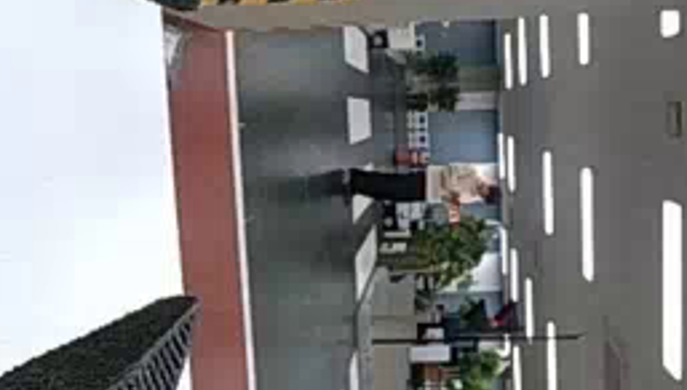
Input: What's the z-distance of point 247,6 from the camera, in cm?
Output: 233
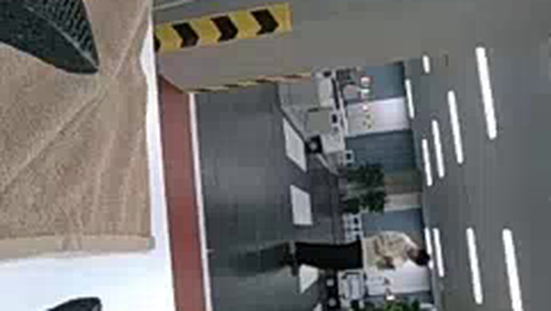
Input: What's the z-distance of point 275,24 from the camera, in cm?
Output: 229
